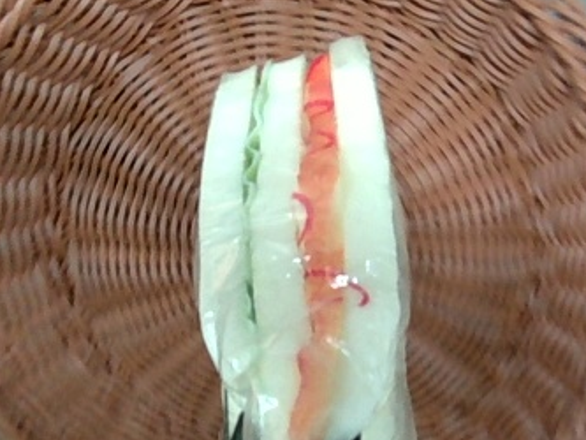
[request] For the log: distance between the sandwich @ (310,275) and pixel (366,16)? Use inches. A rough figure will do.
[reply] 7
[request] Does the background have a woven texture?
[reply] Yes, it is made of interlaced brown strands.
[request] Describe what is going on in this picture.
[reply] A layered item that looks like a white-bread sandwich, with a green layer and an orange-red layer, is seen in front of a brown woven surface. It appears to be covered in shiny clear wrapping with a few curly red marks on it. The woven strands curve around it and fill the rest of the view.
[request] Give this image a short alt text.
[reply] Wrapped sandwich against brown wicker
